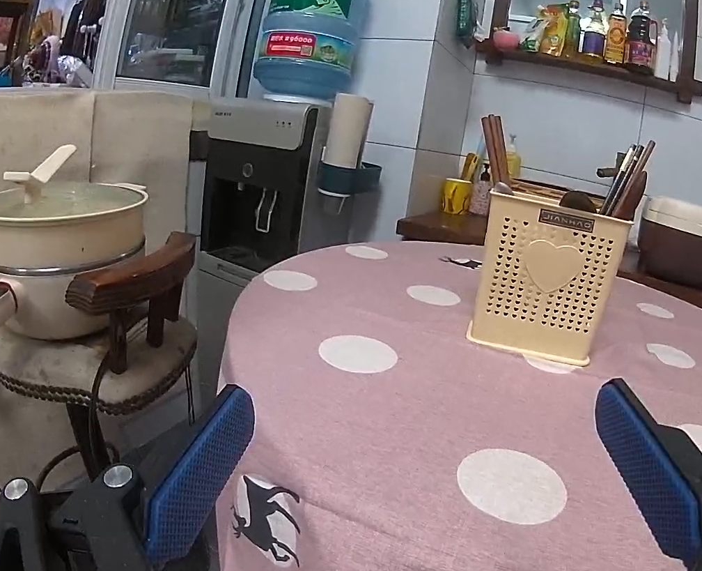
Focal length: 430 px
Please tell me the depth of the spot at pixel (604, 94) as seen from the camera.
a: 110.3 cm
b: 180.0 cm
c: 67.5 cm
a: 110.3 cm
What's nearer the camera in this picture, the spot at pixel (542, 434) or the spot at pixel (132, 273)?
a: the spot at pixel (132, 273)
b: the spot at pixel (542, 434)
b: the spot at pixel (542, 434)
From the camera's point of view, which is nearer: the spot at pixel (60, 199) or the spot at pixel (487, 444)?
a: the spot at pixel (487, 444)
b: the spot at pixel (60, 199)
a: the spot at pixel (487, 444)
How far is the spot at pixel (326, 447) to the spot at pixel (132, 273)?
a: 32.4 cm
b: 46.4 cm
a: 32.4 cm
